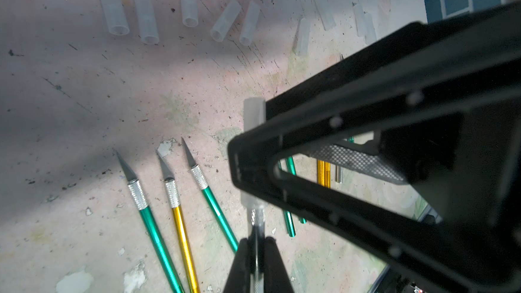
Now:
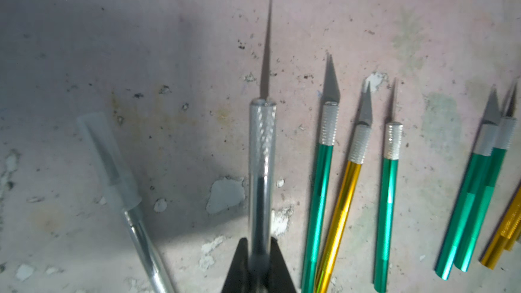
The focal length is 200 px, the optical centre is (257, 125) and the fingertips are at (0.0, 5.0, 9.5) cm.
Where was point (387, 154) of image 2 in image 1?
[200, 187]
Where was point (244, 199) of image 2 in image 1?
[94, 280]
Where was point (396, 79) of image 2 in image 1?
[183, 137]
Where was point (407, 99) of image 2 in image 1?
[200, 144]
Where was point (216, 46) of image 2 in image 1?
[7, 193]
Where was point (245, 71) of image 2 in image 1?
[44, 195]
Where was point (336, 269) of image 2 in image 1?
[207, 279]
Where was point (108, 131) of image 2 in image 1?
out of view
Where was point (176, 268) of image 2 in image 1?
out of view
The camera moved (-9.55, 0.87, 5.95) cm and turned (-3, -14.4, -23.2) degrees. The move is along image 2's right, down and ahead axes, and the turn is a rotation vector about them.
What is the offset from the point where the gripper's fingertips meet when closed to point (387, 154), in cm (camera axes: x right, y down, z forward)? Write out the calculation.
In image 1: (200, 187)
Lens distortion: small
Corrected for the turn = (200, 187) rotated by (3, 14.4, 23.2) degrees = (234, 157)
Parallax in x = 234 − 387 = -153 px
Pixels from centre = 234 − 257 = -23 px
Depth = (focal length × move right − pixels from centre × move ahead) ÷ parallax = (200 × (-9.55) − (-23) × 5.95) ÷ (-153) = (-1910 − (-136.85)) ÷ (-153) = -1773.15 ÷ (-153) = 11.6 cm
Right of the camera ≈ 7.6 cm
Down from the camera ≈ 1.5 cm
From the fingertips = (right, down, depth) − fingertips = (7.6, 1.5, 11.6) − (0.0, 5.0, 9.5) = (7.6, -3.5, 2.1) cm
Would closing now pinch that exact spot? no
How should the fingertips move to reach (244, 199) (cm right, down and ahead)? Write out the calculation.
In image 1: (94, 280)
Lens distortion: small
Corrected for the turn = (94, 280) rotated by (3, 14.4, 23.2) degrees = (132, 188)
Parallax in x = 132 − 244 = -112 px
Pixels from centre = 132 − 257 = -125 px
Depth = (focal length × move right − pixels from centre × move ahead) ÷ parallax = (200 × (-9.55) − (-125) × 5.95) ÷ (-112) = (-1910 − (-743.75)) ÷ (-112) = -1166.25 ÷ (-112) = 10.4 cm
Right of the camera ≈ -0.7 cm
Down from the camera ≈ 3.6 cm
From the fingertips = (right, down, depth) − fingertips = (-0.7, 3.6, 10.4) − (0.0, 5.0, 9.5) = (-0.7, -1.4, 0.9) cm
Would closing now pinch that exact spot? maybe
